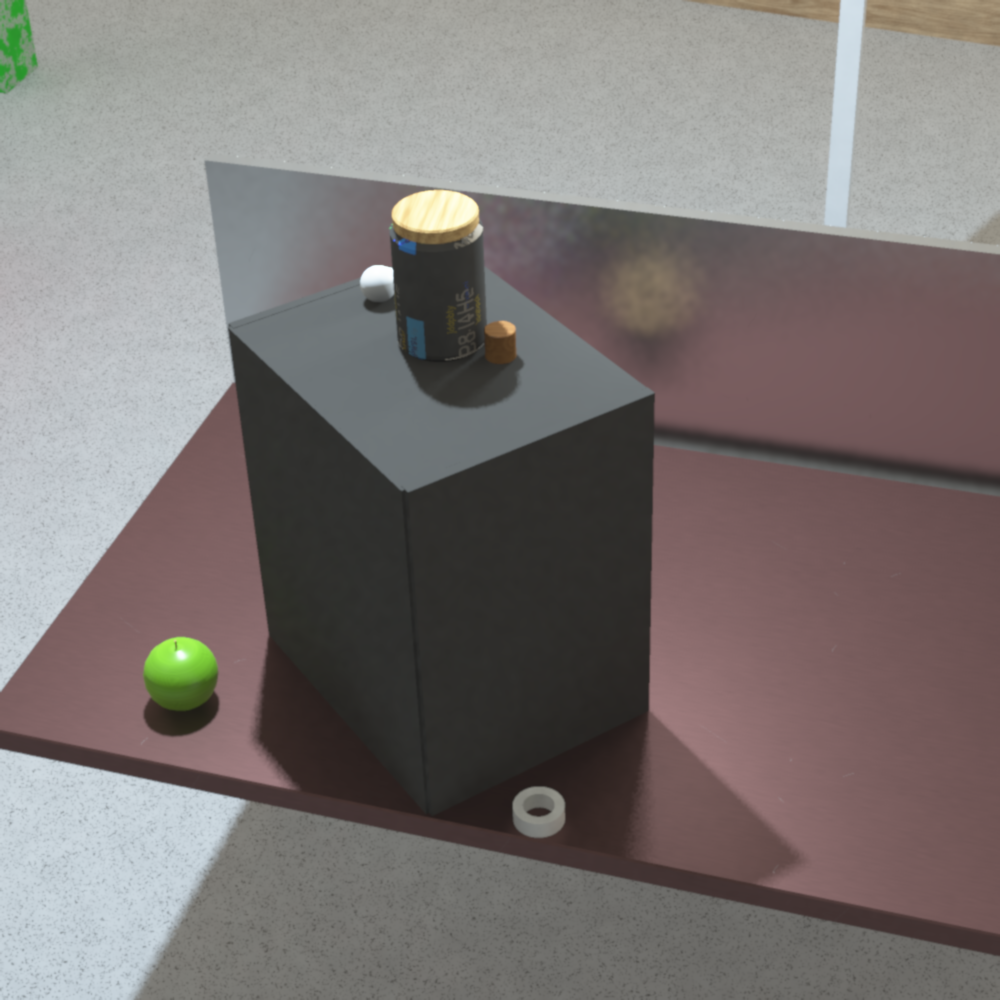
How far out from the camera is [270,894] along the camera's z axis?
9.541ft

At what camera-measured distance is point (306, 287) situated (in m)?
2.553

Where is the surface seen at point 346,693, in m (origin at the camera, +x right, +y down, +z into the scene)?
(-0.161, 0.203, 2.072)

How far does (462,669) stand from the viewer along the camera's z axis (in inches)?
75.14

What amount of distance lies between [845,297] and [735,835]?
2.294 feet

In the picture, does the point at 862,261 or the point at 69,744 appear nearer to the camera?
the point at 69,744

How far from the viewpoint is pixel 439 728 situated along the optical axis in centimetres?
193.3

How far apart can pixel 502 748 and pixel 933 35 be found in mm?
3769

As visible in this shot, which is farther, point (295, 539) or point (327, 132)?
point (327, 132)

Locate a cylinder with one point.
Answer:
(500, 342)

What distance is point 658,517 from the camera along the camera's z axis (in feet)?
7.807

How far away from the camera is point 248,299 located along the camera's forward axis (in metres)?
2.593

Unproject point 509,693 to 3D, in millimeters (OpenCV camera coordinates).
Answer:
(9, 192, 1965)

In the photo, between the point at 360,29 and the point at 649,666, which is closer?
the point at 649,666

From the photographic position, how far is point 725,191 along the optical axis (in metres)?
4.611

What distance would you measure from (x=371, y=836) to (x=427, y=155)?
225.7 centimetres

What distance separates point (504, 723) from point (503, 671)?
0.069 metres

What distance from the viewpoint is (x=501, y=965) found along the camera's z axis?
278.8cm
